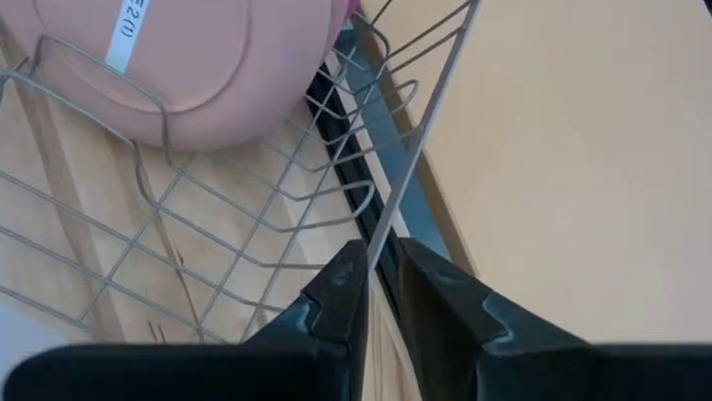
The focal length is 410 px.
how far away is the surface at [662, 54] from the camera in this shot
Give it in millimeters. About 686 millimeters
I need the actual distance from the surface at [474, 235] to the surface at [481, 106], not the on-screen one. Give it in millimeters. About 150 millimeters
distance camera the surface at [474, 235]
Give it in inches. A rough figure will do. About 16 inches
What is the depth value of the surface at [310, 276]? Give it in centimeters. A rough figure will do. About 32 centimeters
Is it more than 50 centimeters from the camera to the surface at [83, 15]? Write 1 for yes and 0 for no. 0
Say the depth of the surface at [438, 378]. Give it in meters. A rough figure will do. About 0.08 meters
